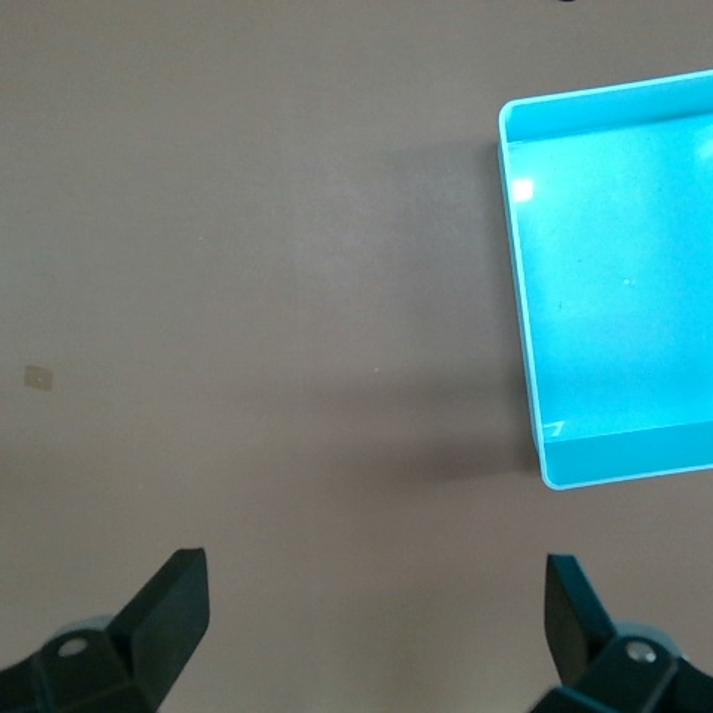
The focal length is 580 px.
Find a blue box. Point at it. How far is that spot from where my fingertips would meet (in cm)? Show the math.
Where the fingertips would meet: at (381, 568), depth ≈ 16.4 cm
Blue box: at (661, 204), depth ≈ 55.1 cm
Ahead = object depth - fingertip depth = 55.1 - 16.4 = 38.7 cm
Right of the fingertips ≈ 24.4 cm
Down from the fingertips ≈ -20.9 cm
Distance = √(ahead² + right² + down²) = √(38.7² + 24.4² + (-20.9)²) = 50.3 cm
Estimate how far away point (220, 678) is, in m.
0.638
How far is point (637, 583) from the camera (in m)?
0.607
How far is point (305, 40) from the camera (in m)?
0.538
